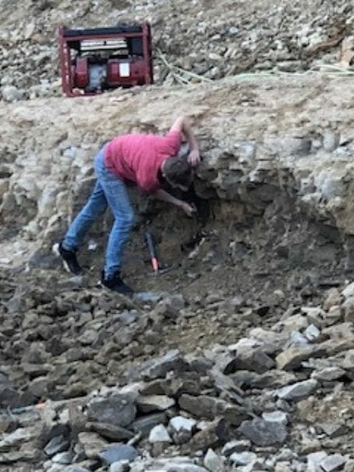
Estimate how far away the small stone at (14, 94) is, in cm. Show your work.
Edge pixels: (1, 93), (24, 93)
Real size ≈ 26.2 cm
Apparent size = 24 − 1 = 23 px
Focal length ≈ 1180 px
Depth = focal length × real size / apparent size = 1180 × 26.2 / 23 = 1344.2 cm
